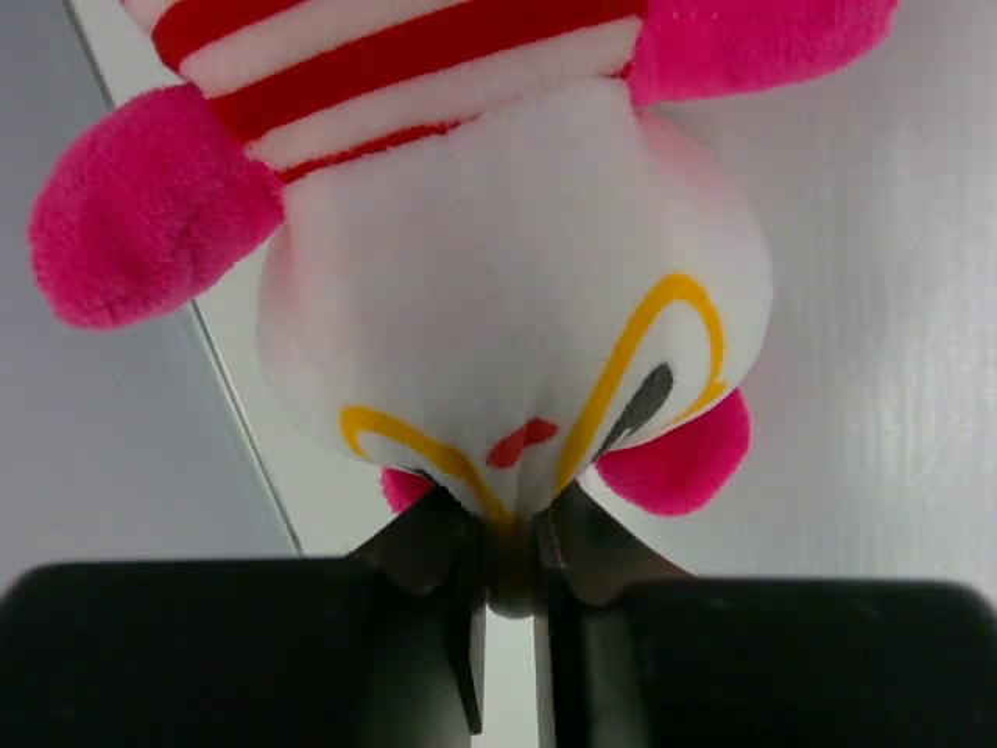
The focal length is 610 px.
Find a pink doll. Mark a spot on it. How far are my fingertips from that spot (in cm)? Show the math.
Where the fingertips would meet: at (510, 453), depth ≈ 14.9 cm
Pink doll: at (517, 292), depth ≈ 8.5 cm
Forward = object depth − fingertip depth = 8.5 − 14.9 = -6.4 cm
Right of the fingertips ≈ 0.1 cm
Down from the fingertips ≈ -3.1 cm
Distance = √(forward² + right² + down²) = √((-6.4)² + 0.1² + (-3.1)²) = 7.1 cm
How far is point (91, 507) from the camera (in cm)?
27.6
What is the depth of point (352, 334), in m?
0.088
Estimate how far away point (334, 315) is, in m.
0.089
